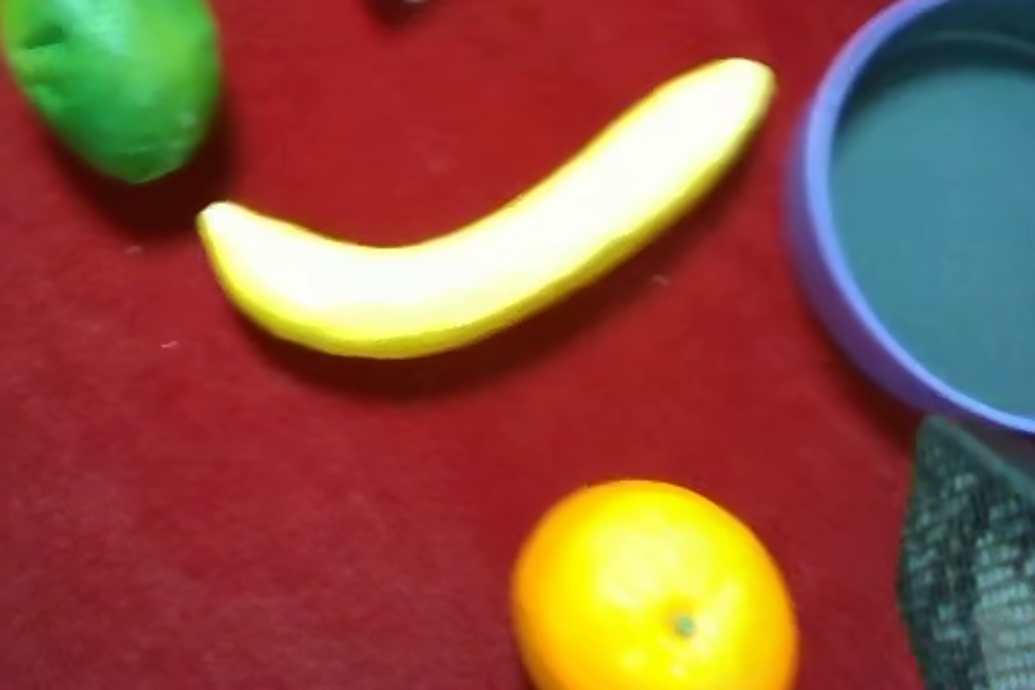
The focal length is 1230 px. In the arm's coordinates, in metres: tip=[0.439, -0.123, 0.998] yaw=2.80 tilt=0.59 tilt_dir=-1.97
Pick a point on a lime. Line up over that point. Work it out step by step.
Lime: pixel (105, 17)
Spot straight below the gripper: (371, 476)
Offset right in the image ≈ -0.077 m
Offset up in the image ≈ 0.132 m
Image right, in the arm's axes = (cos(yaw), sin(yaw)) = (cos(2.80), sin(2.80)) = (-0.942, 0.335)
Image up, in the arm's axes = (-sin(yaw), cos(yaw)) = (-0.335, -0.942)
Move = offset right * image right + offset up * image up = -0.077 * (-0.942, 0.335) + 0.132 * (-0.335, -0.942) = (0.028, -0.150) m
Target = tip + move = (0.439, -0.123) + (0.028, -0.150) = (0.467, -0.273) m
Length of the move = sqrt(0.028^2 + (-0.150)^2) = 0.153 m
Lined up already (within 0.02 m)? 0.153 >= 0.02, so no
